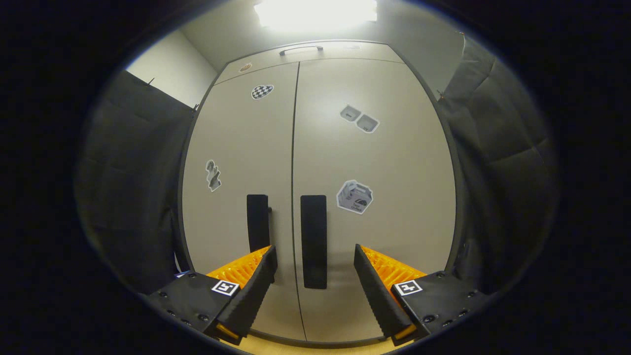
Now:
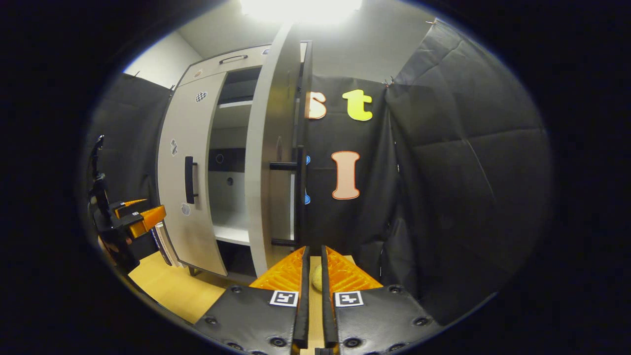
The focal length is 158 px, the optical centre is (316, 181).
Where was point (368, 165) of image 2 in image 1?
hidden
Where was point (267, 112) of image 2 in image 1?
moved
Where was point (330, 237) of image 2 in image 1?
hidden
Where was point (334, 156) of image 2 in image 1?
hidden
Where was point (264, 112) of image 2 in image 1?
moved
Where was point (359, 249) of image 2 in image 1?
hidden
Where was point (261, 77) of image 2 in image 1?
moved
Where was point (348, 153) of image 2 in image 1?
hidden
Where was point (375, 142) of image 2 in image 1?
hidden
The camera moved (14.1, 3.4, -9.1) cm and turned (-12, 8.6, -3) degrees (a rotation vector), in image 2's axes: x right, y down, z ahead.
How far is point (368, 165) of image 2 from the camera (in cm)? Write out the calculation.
In image 1: hidden, so can't triangulate
Depth ≈ 86.0 cm
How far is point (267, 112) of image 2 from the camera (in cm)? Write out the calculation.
In image 1: it moved, so can't triangulate
Depth ≈ 11.2 cm
